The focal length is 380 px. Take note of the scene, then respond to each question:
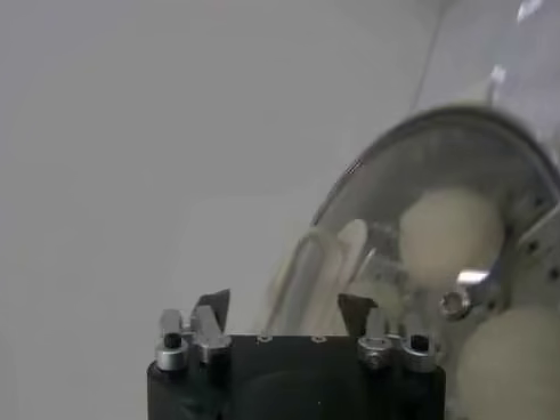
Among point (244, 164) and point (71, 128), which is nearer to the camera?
point (71, 128)

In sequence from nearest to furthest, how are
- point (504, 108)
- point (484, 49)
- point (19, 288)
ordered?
1. point (19, 288)
2. point (504, 108)
3. point (484, 49)

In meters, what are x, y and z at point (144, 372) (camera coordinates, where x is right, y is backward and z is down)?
(-0.194, -0.523, 0.231)

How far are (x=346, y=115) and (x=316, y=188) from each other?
15.2 centimetres

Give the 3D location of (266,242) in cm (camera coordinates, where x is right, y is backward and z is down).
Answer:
(-2.3, -61.3, 5.3)

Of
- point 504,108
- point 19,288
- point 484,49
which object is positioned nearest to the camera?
point 19,288

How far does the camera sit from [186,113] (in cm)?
57.3

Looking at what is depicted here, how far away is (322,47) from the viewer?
683 millimetres

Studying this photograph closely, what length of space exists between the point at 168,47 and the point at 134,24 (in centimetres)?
5.6

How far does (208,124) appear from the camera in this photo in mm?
586

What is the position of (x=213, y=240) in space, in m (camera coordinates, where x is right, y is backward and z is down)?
(-0.103, -0.578, 0.047)

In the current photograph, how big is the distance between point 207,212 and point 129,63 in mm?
247

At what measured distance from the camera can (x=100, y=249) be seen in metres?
0.512

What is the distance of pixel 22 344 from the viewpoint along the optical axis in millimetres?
468

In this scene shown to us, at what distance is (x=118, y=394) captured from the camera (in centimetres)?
50.8

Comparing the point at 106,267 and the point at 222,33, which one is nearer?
the point at 106,267

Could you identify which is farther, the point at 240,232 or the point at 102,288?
the point at 240,232

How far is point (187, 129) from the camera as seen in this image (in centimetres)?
57.3

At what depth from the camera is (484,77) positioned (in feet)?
2.146

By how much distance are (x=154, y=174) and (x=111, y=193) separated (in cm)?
6.7

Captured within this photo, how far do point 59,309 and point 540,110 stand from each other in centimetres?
69.7

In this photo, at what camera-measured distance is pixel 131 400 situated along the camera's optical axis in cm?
51.4

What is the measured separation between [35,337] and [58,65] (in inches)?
14.44
